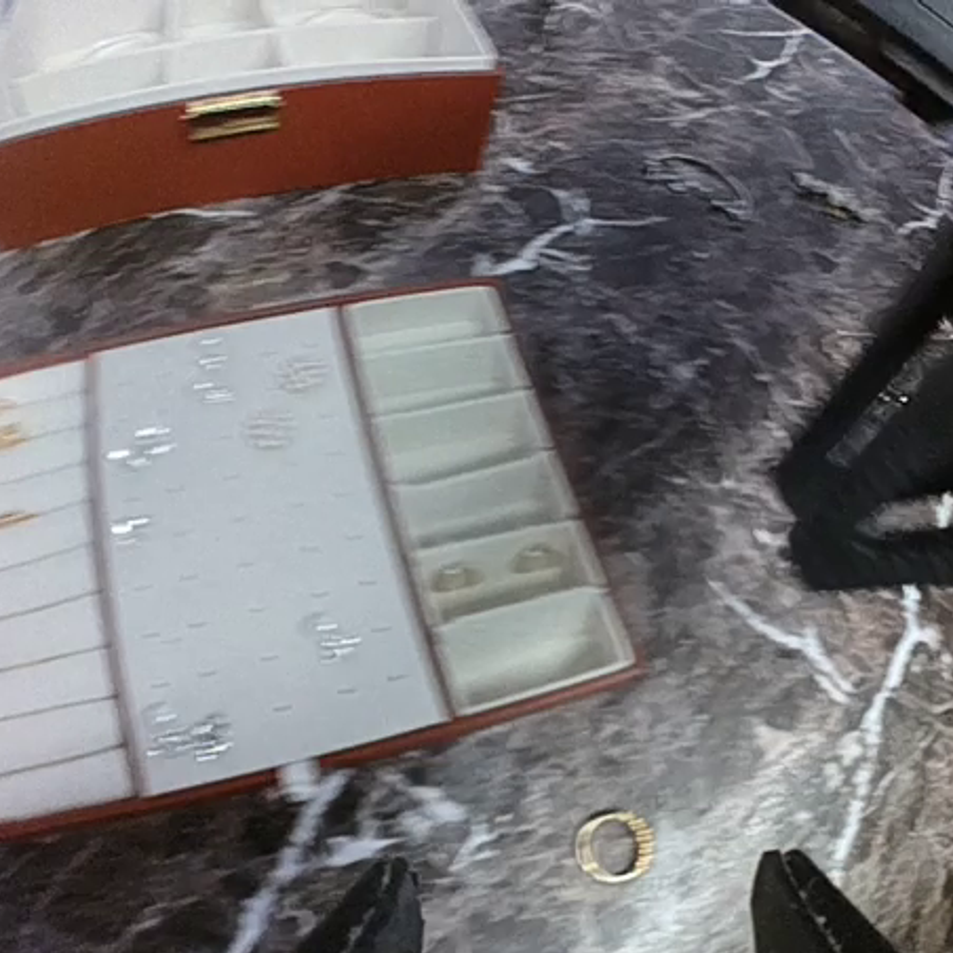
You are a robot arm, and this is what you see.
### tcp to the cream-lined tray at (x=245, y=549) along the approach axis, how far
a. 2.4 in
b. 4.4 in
b.

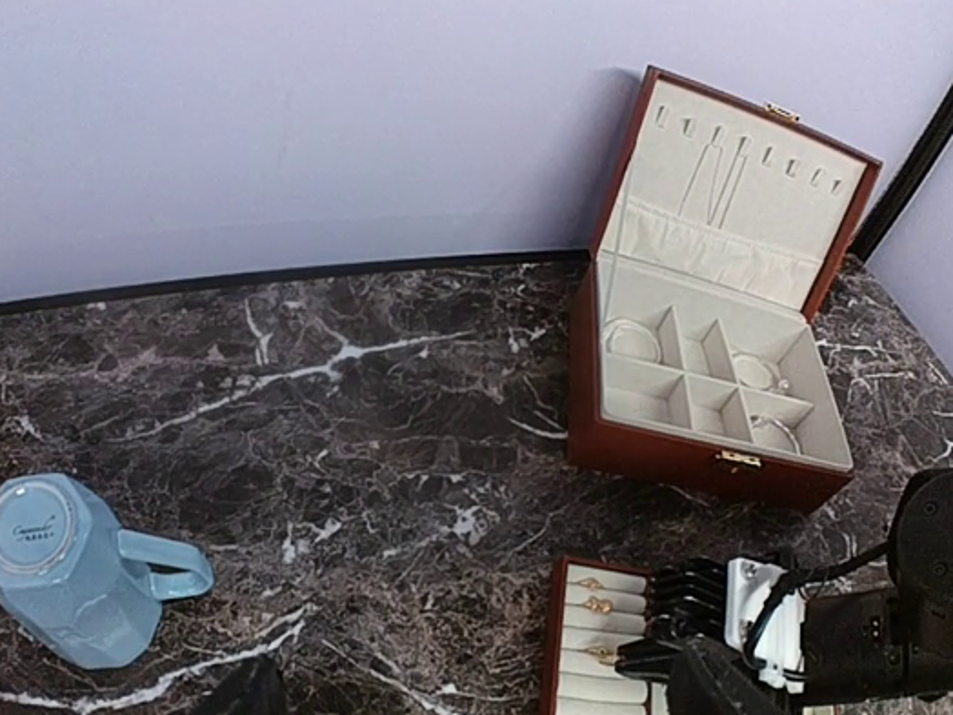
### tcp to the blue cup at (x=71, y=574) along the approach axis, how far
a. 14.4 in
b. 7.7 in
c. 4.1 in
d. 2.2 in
c.

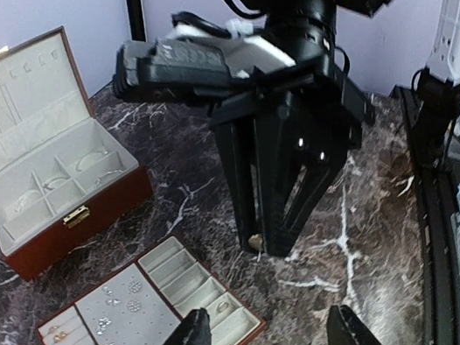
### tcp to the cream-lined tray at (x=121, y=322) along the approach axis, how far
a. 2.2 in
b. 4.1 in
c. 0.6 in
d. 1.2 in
b.

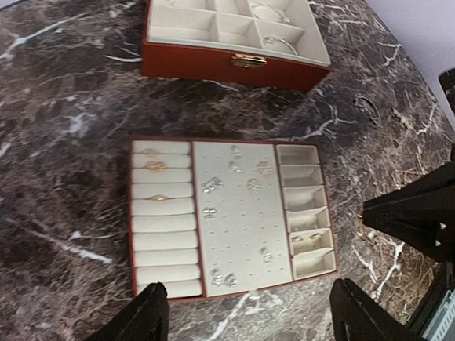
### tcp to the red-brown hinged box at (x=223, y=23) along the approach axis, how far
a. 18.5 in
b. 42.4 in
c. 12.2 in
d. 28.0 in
c.

